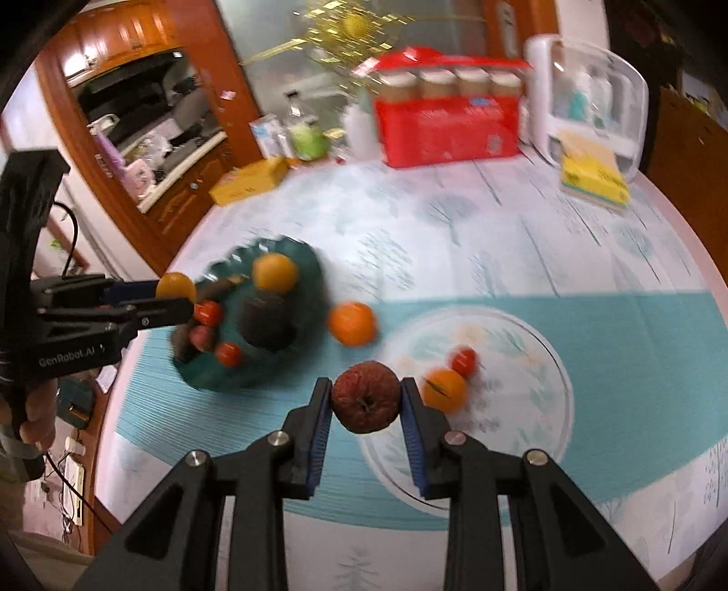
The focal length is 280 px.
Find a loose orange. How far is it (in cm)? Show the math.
Location: (353, 324)
Edges: (328, 324), (377, 324)
Span in the image = 377 − 328 = 49 px
Actual span ≈ 4.8 cm
Depth = focal length × actual span / span in the image = 280 × 4.8 / 49 = 27.4 cm
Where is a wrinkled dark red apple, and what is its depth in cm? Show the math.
Location: (365, 398)
Edges: (356, 364), (378, 431)
Span in the image = √((378 − 356)² + (431 − 364)²) = 71 px
Actual span ≈ 3.0 cm
Depth = focal length × actual span / span in the image = 280 × 3.0 / 71 = 11.8 cm
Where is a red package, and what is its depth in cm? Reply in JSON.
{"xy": [448, 125], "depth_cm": 39.3}
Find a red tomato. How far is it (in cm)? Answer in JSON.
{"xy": [464, 360], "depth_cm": 22.4}
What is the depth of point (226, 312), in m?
0.347
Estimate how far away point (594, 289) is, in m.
0.249
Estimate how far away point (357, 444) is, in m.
0.223
